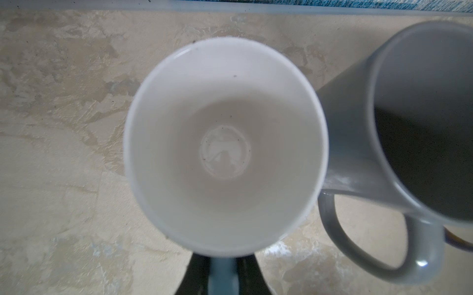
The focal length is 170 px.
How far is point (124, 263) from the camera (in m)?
0.154
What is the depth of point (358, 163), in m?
0.072
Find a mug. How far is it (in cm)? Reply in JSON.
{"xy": [398, 103], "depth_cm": 10.5}
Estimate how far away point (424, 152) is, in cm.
10.2
